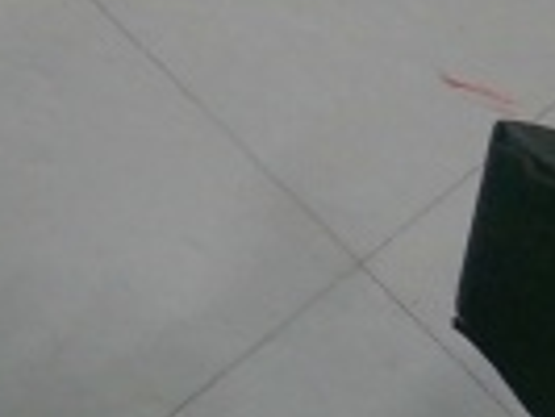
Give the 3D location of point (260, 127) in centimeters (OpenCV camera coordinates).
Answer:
(-0.3, -1.3, 15.3)

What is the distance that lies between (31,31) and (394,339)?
0.255 ft

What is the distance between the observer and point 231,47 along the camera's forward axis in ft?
0.524

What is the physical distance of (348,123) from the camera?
0.518 ft

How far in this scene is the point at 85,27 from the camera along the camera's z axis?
15.5 cm

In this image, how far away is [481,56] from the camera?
172 mm

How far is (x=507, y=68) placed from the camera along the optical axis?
17.2 centimetres

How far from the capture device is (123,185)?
141 millimetres

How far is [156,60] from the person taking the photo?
0.508 ft

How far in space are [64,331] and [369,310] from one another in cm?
4.6

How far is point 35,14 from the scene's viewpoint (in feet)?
0.504

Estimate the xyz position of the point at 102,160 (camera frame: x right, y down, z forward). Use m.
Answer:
(-0.028, -0.008, 0.143)

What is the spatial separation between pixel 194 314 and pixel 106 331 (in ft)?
0.044

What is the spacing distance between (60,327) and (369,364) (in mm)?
45

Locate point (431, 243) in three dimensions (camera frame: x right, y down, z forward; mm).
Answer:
(23, 6, 150)

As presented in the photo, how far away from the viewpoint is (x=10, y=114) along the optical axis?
0.468ft

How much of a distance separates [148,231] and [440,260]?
1.79 inches
